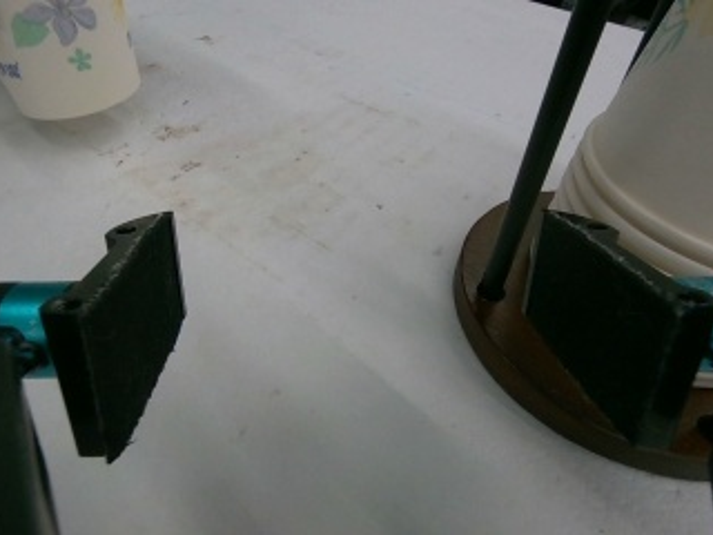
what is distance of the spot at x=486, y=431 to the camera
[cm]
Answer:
13.3 cm
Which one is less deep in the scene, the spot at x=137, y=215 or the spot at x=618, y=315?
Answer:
The spot at x=618, y=315
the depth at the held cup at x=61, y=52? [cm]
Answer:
17.9 cm
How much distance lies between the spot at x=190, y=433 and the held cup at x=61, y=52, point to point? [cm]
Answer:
15.7 cm
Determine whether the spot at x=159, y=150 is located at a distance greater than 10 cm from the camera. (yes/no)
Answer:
Yes
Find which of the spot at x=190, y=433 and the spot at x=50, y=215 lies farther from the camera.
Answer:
The spot at x=50, y=215
